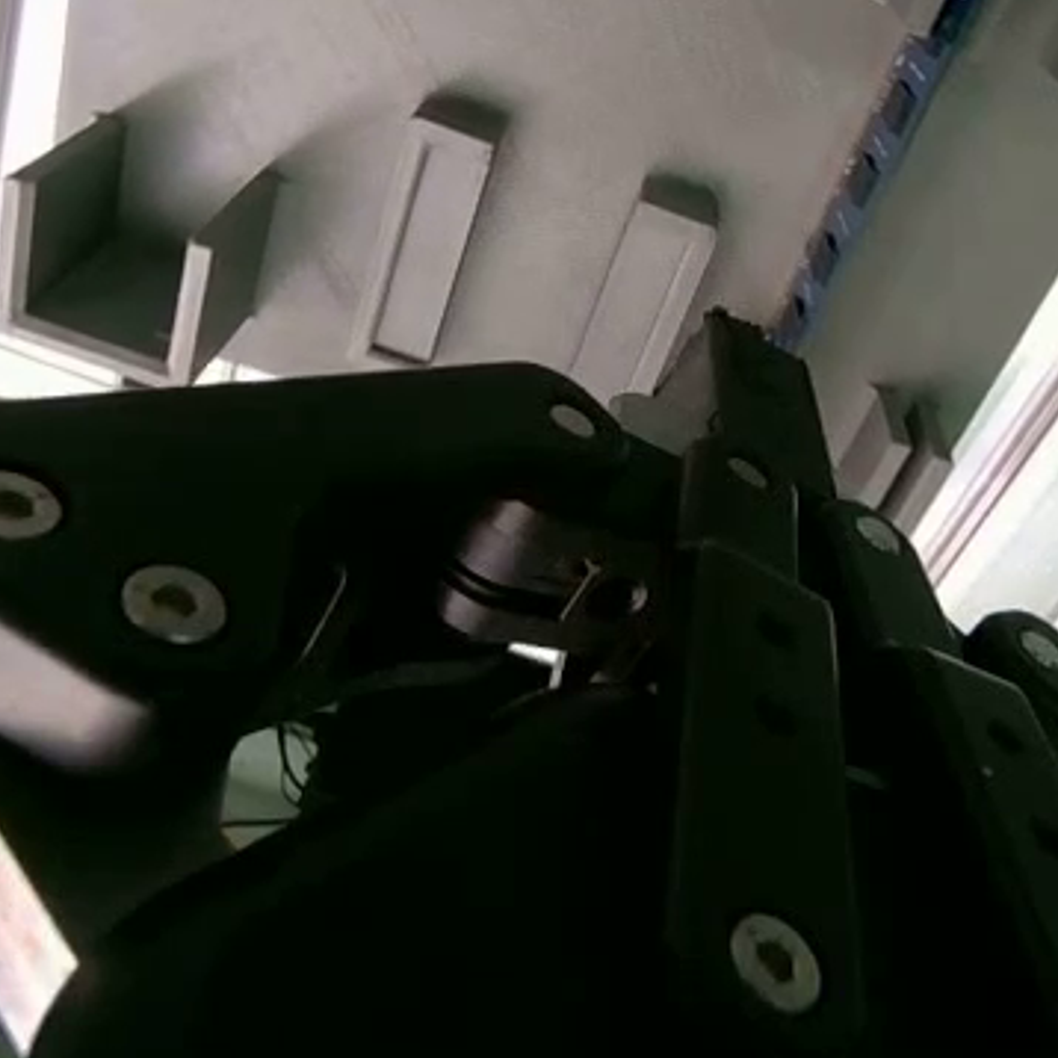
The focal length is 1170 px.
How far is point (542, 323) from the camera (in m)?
0.258
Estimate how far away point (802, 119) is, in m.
0.233
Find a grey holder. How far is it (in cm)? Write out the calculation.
Pixel: (101, 291)
Edge pixels: (3, 205), (256, 295)
Span in pixels = sqrt((256 - 3)^2 + (295 - 205)^2) = 269 px
True span: about 5.1 cm
Distance from the camera = focal length * true span / span in pixels = 1170 * 5.1 / 269 = 22.2 cm
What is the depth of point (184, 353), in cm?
22.4
